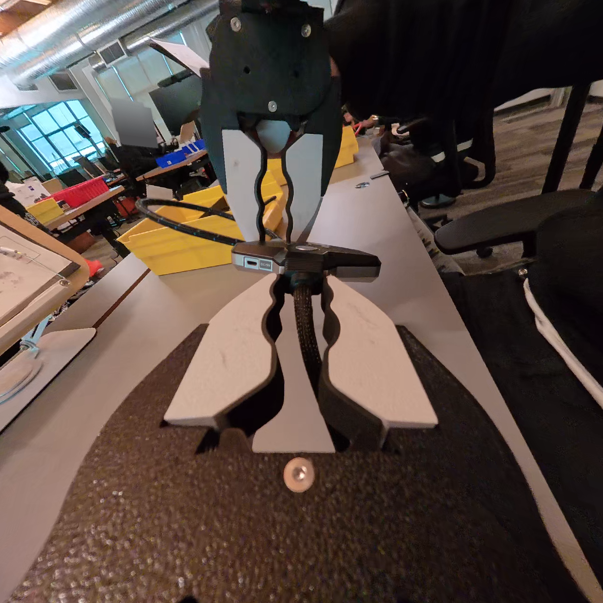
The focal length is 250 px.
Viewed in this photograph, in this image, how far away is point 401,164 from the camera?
3.429 ft

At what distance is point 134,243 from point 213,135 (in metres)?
0.425

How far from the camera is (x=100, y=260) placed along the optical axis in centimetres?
335.9

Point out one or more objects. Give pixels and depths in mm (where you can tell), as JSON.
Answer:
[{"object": "office chair", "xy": [505, 225], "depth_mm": 393}, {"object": "grey table", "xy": [391, 310]}, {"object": "black HDMI switch", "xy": [352, 261], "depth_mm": 160}, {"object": "black braided cable", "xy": [306, 329]}, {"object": "stand", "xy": [32, 270], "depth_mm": 375}]

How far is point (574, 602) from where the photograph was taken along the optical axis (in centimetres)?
3.9

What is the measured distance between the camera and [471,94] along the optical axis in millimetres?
275

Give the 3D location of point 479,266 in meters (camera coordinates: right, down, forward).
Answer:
(0.929, -0.184, 1.320)

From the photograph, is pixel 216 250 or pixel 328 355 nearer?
pixel 328 355

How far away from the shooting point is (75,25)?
4.286 m

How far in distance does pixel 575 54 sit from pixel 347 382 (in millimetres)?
381

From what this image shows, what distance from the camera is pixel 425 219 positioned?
162.4 cm

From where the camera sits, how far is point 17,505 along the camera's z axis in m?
0.247

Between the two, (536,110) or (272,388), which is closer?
(272,388)

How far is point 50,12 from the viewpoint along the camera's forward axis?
411.3cm

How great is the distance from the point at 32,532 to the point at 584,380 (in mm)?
500

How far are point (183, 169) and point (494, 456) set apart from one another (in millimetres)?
4007

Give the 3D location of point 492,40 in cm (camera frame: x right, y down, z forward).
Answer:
(18.1, -24.7, 24.0)

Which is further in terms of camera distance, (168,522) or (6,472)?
(6,472)
